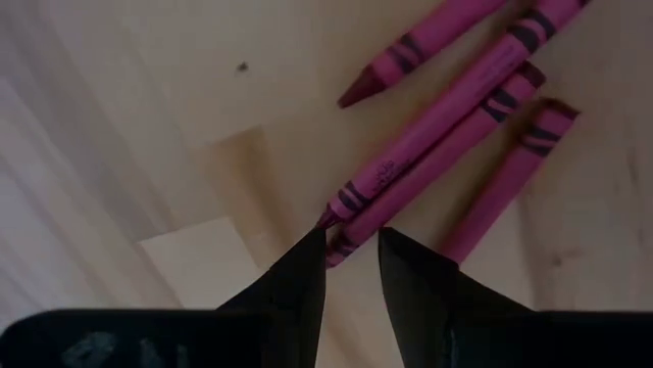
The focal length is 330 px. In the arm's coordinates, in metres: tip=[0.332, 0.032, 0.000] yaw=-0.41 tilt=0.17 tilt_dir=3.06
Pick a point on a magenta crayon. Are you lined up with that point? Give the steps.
Magenta crayon: pixel (517, 90)
Spot straight below the gripper: (359, 244)
Error right in the image ≈ 0.038 m
Error up in the image ≈ 0.050 m
Image right, in the arm's axes = (cos(yaw), sin(yaw)) = (cos(-0.41), sin(-0.41)) = (0.917, -0.399)
Image up, in the arm's axes = (-sin(yaw), cos(yaw)) = (0.399, 0.917)
Move = error right × image right + error up × image up = 0.038 × (0.917, -0.399) + 0.050 × (0.399, 0.917) = (0.055, 0.031) m
Goal = tip + move = (0.332, 0.032) + (0.055, 0.031) = (0.387, 0.063) m
Distance to move = √(0.055² + 0.031²) = 0.063 m
Lined up (within 0.02 m)? 0.063 ≥ 0.02, so no
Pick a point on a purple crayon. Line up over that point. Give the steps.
Purple crayon: pixel (452, 18)
Spot straight below the gripper: (359, 244)
Error right in the image ≈ 0.020 m
Error up in the image ≈ 0.067 m
Image right, in the arm's axes = (cos(yaw), sin(yaw)) = (cos(-0.41), sin(-0.41)) = (0.917, -0.399)
Image up, in the arm's axes = (-sin(yaw), cos(yaw)) = (0.399, 0.917)
Move = error right × image right + error up × image up = 0.020 × (0.917, -0.399) + 0.067 × (0.399, 0.917) = (0.045, 0.053) m
Goal = tip + move = (0.332, 0.032) + (0.045, 0.053) = (0.377, 0.085) m
Distance to move = √(0.045² + 0.053²) = 0.070 m
Lined up before moving (within 0.02 m)? 0.070 ≥ 0.02, so no
